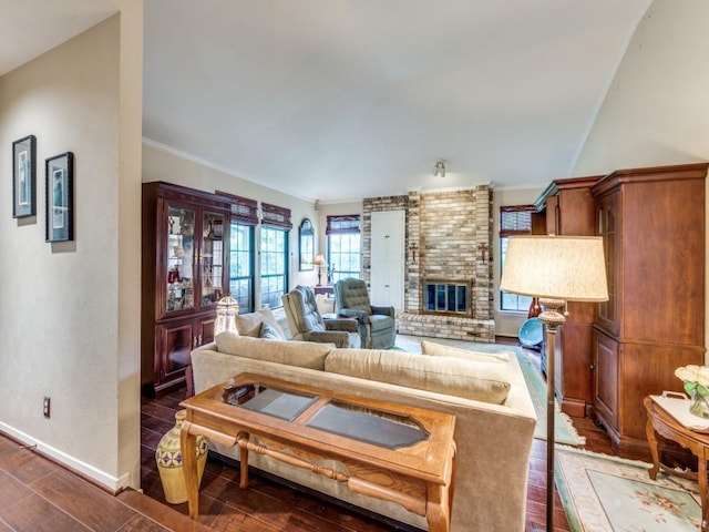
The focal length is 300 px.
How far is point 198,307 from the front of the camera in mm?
3379

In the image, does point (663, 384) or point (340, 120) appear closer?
point (663, 384)

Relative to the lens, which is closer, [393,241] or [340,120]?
[340,120]

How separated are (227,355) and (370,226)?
4646mm

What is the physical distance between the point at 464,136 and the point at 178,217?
3.54 metres

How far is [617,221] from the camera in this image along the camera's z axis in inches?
87.6

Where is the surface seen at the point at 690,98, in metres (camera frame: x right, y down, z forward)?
(2.13, -1.06, 1.89)

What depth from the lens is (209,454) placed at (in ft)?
6.75

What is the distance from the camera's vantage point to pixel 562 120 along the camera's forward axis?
339 cm

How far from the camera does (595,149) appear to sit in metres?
3.28

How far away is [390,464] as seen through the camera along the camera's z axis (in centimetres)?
101

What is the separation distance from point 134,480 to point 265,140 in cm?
354

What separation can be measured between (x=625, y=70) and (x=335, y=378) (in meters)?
3.38

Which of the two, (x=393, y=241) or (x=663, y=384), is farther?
(x=393, y=241)

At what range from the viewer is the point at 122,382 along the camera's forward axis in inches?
65.9

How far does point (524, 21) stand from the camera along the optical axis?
2148 millimetres

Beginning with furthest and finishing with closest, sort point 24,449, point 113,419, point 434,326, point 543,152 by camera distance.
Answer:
point 434,326, point 543,152, point 24,449, point 113,419

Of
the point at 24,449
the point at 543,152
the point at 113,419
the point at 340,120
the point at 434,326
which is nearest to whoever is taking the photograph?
the point at 113,419

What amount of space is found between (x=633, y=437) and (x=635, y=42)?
9.64ft

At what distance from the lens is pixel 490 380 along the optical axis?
1.40m

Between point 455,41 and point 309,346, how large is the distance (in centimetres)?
254

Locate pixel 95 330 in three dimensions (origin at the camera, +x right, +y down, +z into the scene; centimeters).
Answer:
(-150, 37, 173)

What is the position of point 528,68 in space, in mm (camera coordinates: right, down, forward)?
(1551, -1758, 2652)
